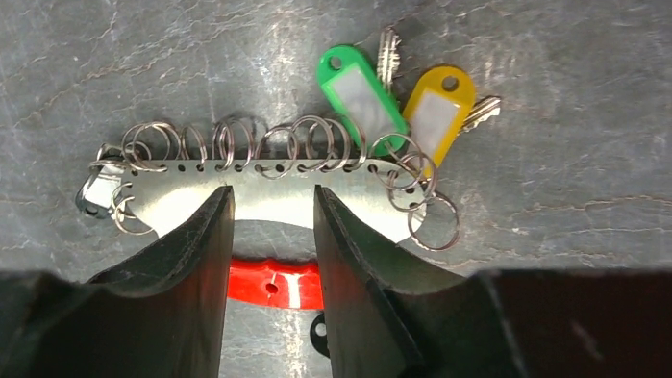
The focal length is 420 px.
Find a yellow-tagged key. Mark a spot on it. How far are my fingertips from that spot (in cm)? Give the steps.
Where the fingertips would meet: at (273, 197), depth ≈ 14.9 cm
Yellow-tagged key: at (443, 96), depth ≈ 15.7 cm
Forward = object depth − fingertip depth = 15.7 − 14.9 = 0.8 cm
Right of the fingertips ≈ 6.4 cm
Down from the fingertips ≈ -3.7 cm
Distance = √(forward² + right² + down²) = √(0.8² + 6.4² + (-3.7)²) = 7.4 cm
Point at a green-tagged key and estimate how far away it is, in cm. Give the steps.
Location: (353, 88)
Edge pixels: (329, 49), (384, 135)
Apparent size = √((384 − 329)² + (135 − 49)²) = 102 px
True size ≈ 4.1 cm
Distance from the camera = focal length × true size ÷ apparent size = 420 × 4.1 ÷ 102 = 16.9 cm
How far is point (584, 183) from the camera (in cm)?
15.7
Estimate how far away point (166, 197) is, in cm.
21.2
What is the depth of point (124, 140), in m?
0.207
